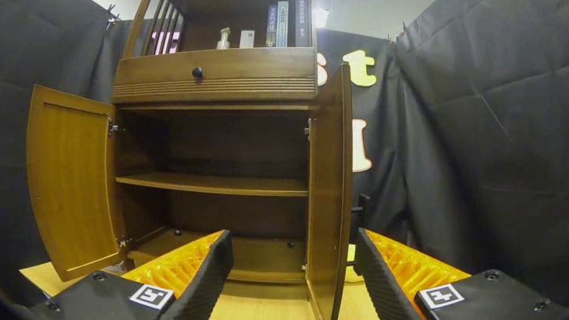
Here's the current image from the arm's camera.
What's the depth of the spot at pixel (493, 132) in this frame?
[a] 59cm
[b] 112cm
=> [a] 59cm
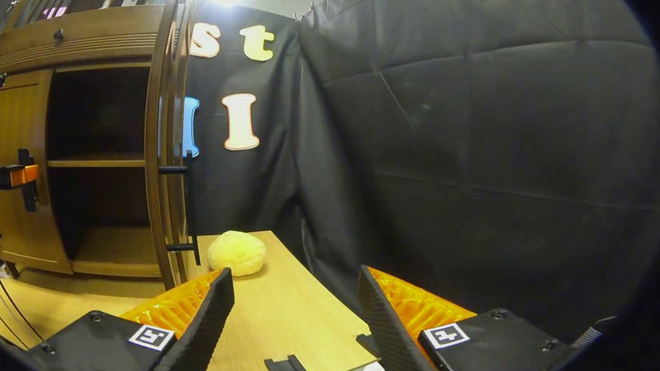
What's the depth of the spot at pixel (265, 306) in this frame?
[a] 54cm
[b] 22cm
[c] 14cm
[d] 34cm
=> [a] 54cm
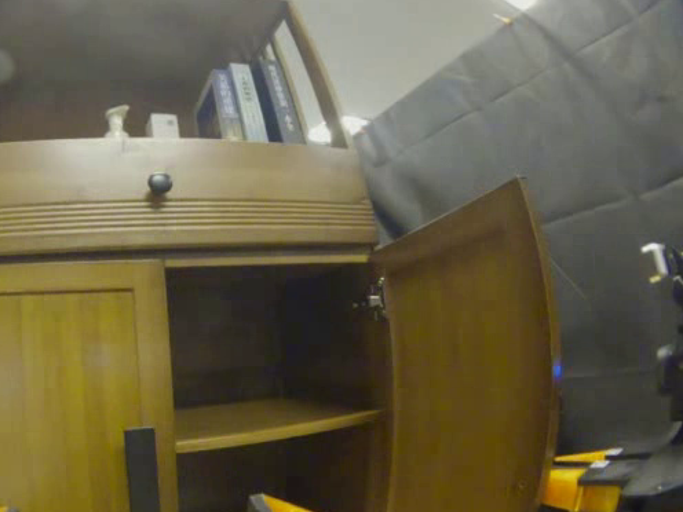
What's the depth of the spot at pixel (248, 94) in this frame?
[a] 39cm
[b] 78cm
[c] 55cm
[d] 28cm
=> [b] 78cm
